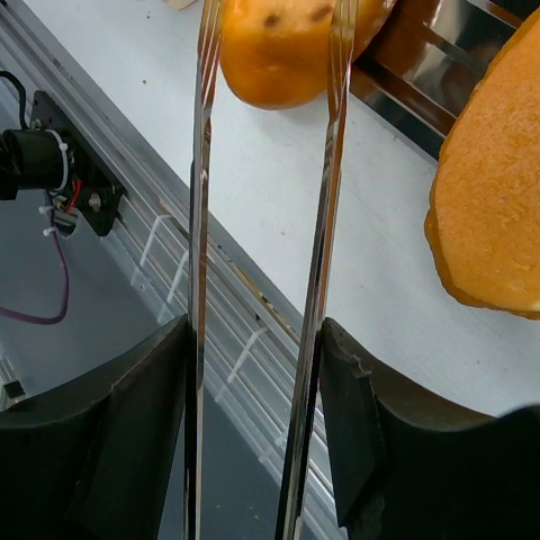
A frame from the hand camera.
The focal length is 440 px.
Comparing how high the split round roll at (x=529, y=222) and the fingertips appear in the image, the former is higher.
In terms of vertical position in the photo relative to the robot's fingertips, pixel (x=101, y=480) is further down.
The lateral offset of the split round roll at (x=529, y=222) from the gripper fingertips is 9 cm to the right.
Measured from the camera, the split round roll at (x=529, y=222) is 15 cm away.
